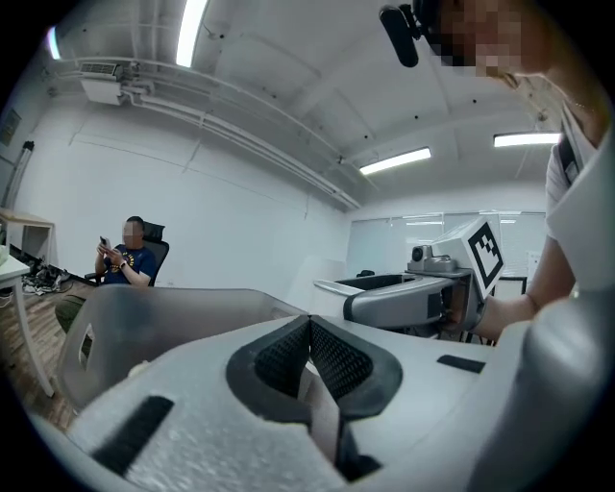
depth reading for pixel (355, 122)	2.14 metres.
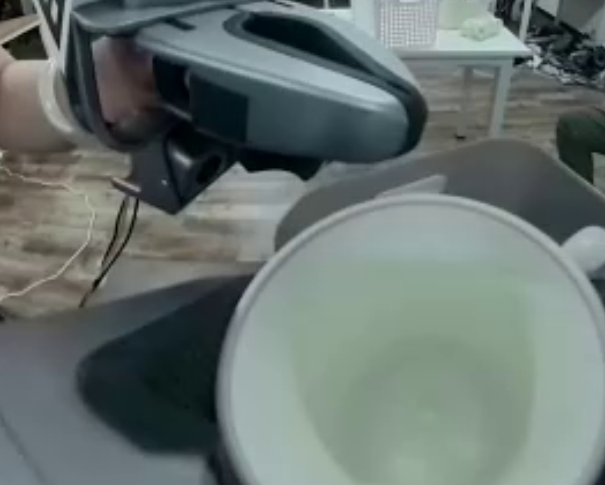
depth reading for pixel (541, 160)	0.26 metres.
